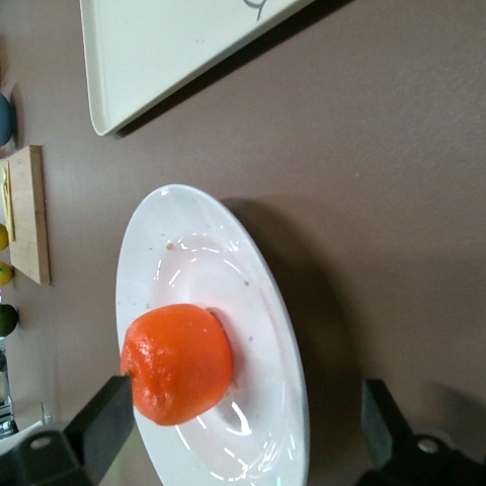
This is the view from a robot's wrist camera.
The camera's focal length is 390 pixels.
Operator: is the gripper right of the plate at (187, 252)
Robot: Yes.
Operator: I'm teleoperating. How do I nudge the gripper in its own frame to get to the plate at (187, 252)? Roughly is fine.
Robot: 51 millimeters left, 41 millimeters up, 119 millimeters forward.
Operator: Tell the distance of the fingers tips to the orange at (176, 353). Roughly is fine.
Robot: 81 millimeters.
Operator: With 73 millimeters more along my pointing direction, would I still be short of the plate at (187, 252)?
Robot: Yes.
